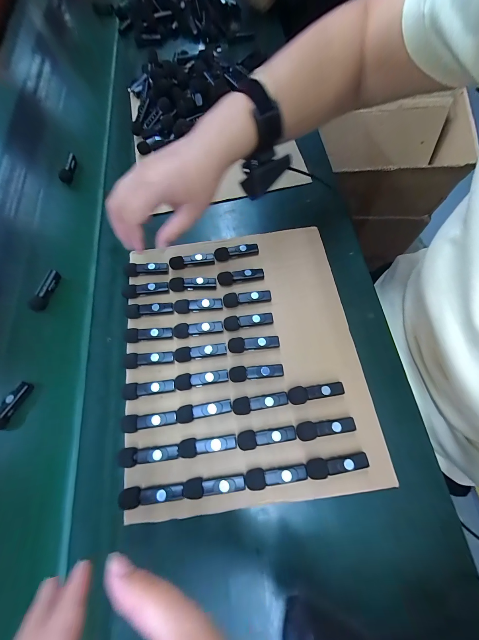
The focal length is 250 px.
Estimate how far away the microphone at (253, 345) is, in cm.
31.7
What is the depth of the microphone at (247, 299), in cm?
34.0
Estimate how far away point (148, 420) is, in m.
0.282
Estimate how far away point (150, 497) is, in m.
0.258
